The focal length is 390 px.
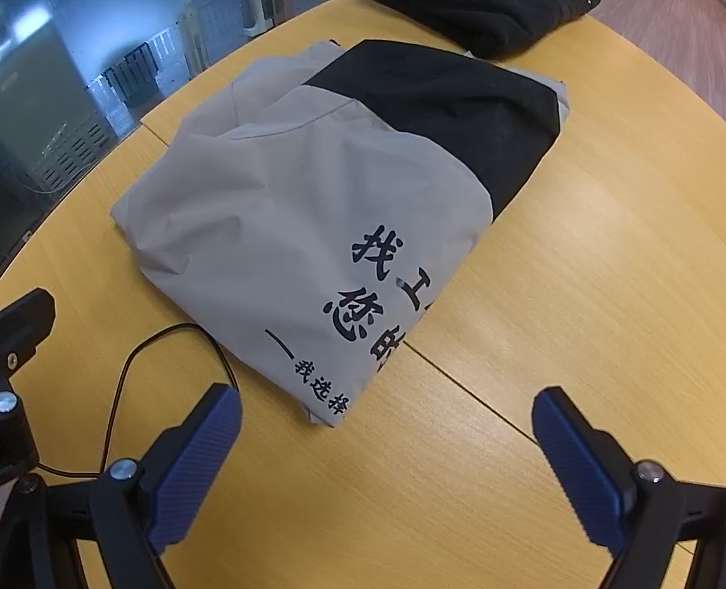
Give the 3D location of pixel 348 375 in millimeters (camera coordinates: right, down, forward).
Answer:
(-9, 50, 238)

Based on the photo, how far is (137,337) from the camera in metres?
0.305

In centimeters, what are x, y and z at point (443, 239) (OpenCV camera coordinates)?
(5.5, -3.8, 26.1)

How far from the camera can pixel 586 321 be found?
0.319m

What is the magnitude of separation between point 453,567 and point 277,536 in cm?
14.0

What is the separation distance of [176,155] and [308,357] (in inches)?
7.10

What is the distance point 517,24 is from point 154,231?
0.498m

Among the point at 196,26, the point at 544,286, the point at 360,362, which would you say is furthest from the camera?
the point at 196,26

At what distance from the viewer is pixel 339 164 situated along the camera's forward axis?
0.285m

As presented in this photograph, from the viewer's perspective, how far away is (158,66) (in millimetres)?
1112

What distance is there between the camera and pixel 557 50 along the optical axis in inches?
18.48

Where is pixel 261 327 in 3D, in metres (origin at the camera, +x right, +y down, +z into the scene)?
(-0.066, 0.022, 0.248)

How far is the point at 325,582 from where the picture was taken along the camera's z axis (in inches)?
9.56

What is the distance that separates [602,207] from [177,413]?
467 mm

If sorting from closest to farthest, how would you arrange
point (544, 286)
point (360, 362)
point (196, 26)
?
point (360, 362), point (544, 286), point (196, 26)

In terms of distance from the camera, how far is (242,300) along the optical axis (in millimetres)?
252

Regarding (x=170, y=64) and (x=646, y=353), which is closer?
(x=646, y=353)

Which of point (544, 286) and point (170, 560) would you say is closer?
point (170, 560)

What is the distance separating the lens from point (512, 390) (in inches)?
11.74

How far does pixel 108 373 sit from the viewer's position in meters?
0.293

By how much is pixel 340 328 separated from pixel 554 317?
0.664 ft

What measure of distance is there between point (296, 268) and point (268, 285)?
22mm
